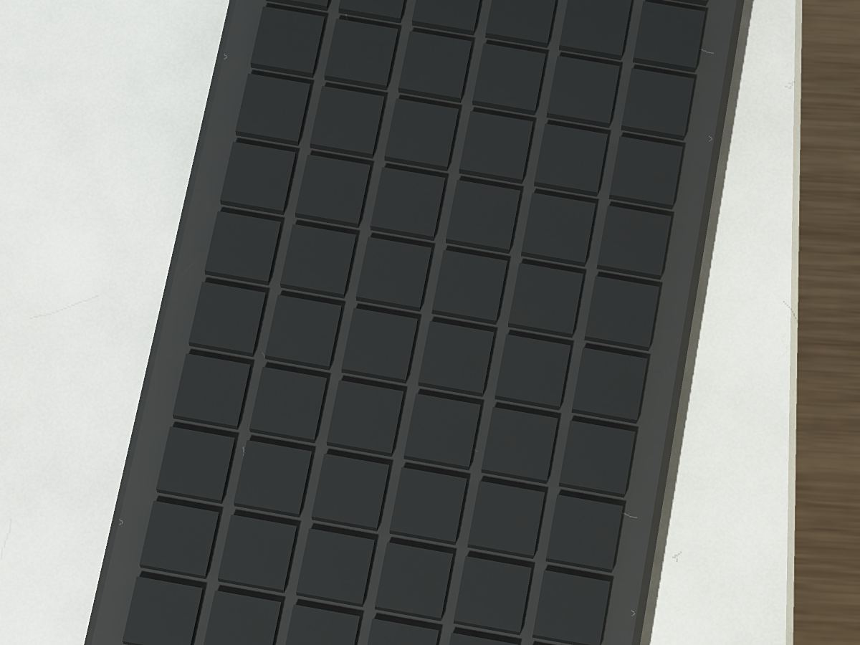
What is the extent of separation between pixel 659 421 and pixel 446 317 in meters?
0.058

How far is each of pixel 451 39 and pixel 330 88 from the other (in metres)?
0.034

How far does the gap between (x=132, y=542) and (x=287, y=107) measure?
11.8cm

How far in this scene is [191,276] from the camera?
74.1 cm

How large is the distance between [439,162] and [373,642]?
0.124m

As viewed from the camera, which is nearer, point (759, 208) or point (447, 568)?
point (447, 568)

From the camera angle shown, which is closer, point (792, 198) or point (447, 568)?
point (447, 568)

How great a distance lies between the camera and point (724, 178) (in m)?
0.765

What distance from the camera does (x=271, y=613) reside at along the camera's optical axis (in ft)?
2.326

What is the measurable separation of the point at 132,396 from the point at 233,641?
0.074m

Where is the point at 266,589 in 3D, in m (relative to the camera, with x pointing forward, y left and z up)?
(0.713, 0.039, -0.064)

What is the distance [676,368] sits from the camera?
2.406 ft

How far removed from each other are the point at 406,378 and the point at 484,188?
2.09 inches

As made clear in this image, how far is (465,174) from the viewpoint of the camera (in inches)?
29.53

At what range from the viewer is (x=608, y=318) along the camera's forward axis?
73.4 cm

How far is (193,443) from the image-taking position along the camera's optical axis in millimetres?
723

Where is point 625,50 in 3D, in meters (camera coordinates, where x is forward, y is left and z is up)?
(0.762, -0.050, 0.069)

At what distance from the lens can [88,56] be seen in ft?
2.545

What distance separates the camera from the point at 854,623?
5.240 ft

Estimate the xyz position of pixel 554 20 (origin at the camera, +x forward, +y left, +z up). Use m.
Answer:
(0.765, -0.032, 0.077)

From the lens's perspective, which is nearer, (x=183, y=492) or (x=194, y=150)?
(x=183, y=492)
